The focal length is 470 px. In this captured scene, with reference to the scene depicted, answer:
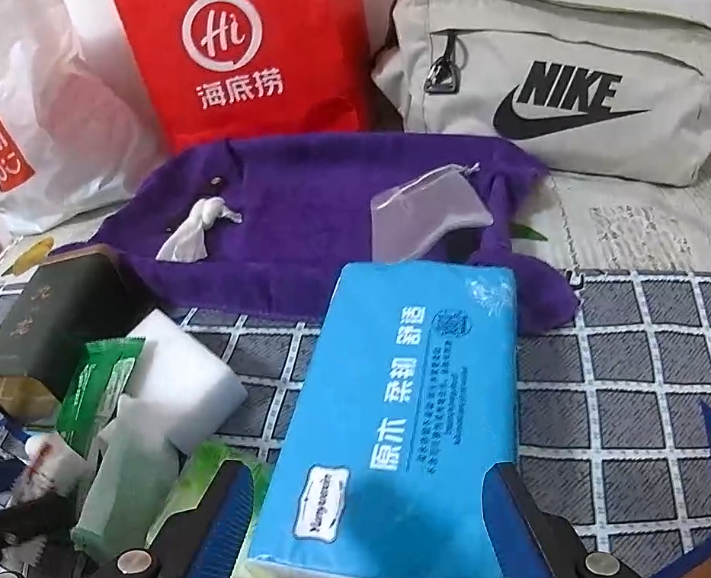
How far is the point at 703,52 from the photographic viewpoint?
0.32m

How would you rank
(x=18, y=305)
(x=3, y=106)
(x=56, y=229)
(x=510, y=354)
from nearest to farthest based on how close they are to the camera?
(x=510, y=354), (x=18, y=305), (x=3, y=106), (x=56, y=229)

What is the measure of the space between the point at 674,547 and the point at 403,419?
14.0 centimetres

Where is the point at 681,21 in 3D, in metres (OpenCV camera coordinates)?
(0.302, -0.269, 0.313)

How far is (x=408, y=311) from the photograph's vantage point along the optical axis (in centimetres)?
20.5

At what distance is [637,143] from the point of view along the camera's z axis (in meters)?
0.35

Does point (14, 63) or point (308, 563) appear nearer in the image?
point (308, 563)

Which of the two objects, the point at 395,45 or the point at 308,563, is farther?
the point at 395,45

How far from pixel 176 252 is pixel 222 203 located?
2.49 inches

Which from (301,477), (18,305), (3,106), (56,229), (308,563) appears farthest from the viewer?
(56,229)

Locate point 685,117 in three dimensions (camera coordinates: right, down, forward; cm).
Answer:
(29.7, -16.9, 33.3)

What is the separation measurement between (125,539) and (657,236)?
0.40 m

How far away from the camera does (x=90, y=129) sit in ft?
1.44

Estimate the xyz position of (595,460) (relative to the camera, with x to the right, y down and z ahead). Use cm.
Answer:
(11.5, 7.9, 19.2)

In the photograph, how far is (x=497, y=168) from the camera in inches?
13.46

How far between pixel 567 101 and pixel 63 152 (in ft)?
1.63

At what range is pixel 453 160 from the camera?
39.9 cm

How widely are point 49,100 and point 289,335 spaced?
378 mm

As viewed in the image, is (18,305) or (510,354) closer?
(510,354)

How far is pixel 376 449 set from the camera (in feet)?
0.51

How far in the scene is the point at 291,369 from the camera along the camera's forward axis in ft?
0.89

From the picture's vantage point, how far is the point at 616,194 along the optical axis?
1.188 ft

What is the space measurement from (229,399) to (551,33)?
38.9cm
